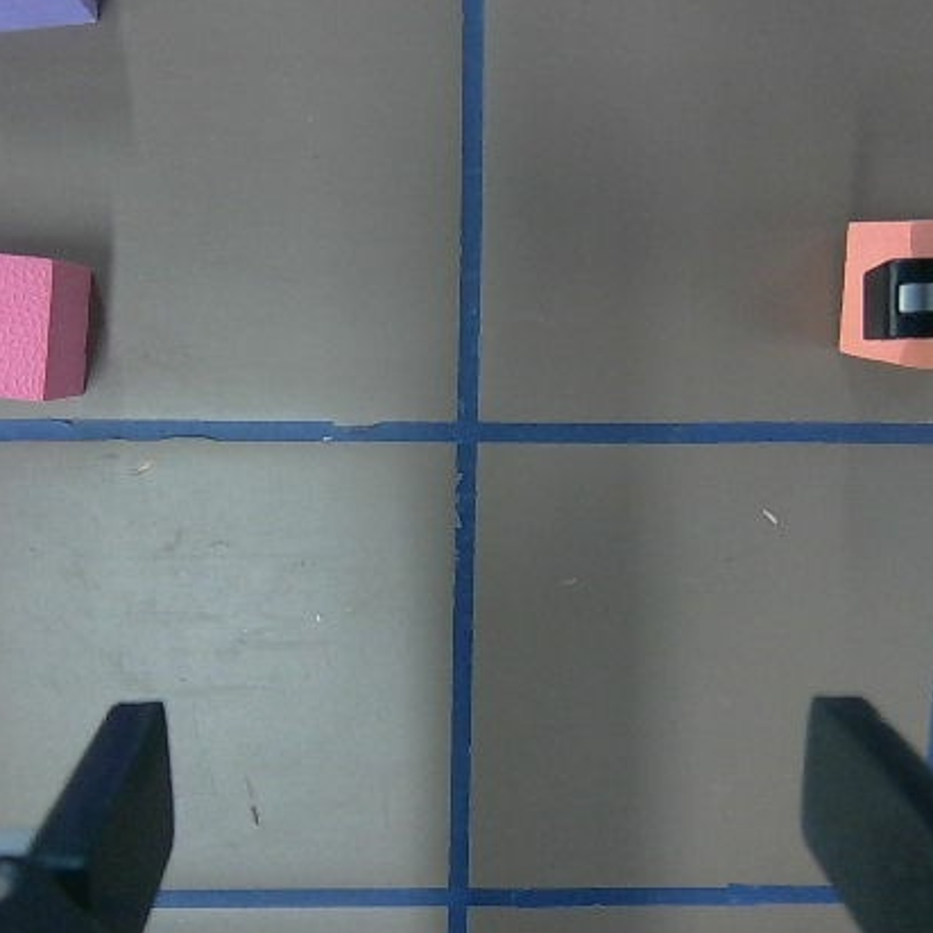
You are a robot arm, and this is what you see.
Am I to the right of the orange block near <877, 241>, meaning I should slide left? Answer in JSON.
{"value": false}
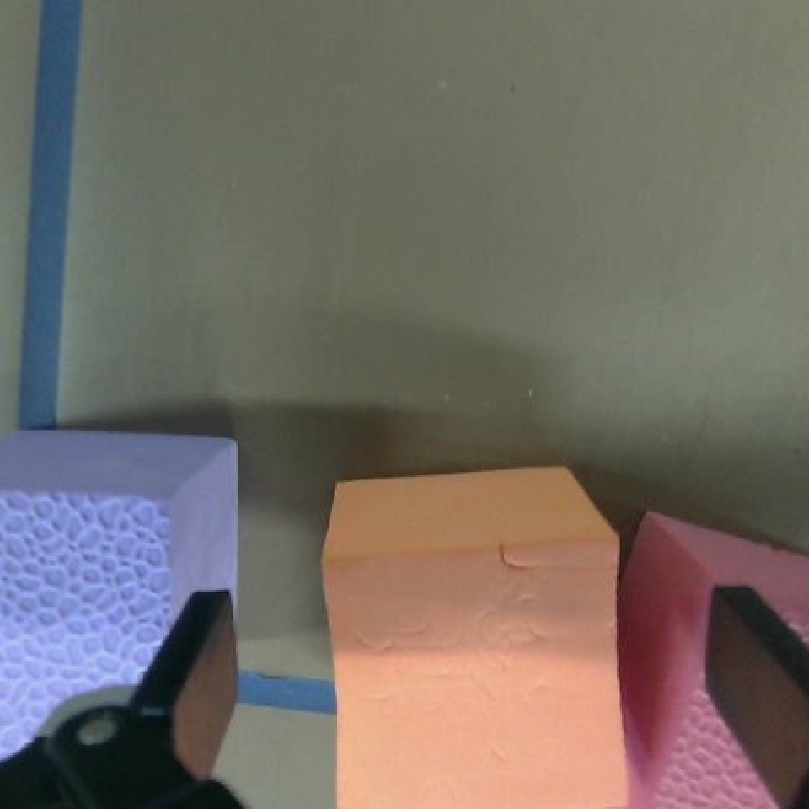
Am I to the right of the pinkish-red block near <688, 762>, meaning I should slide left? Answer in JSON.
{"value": false}
